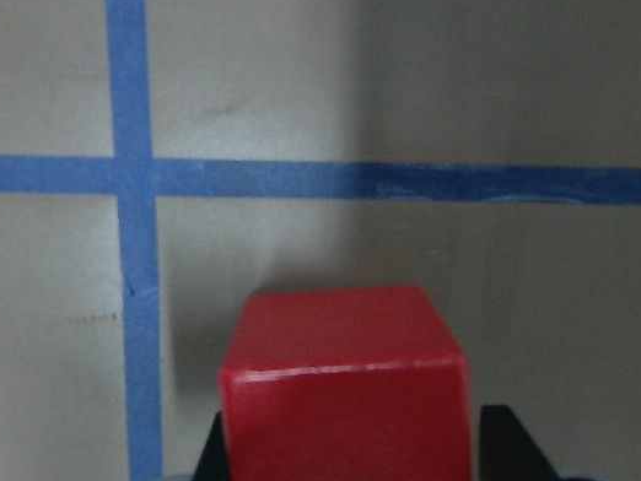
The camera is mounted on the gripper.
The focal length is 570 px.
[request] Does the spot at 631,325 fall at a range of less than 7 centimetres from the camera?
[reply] no
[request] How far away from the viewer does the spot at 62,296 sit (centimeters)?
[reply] about 16.2 centimetres
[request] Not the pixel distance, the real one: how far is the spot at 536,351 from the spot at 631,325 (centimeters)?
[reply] about 2.8 centimetres
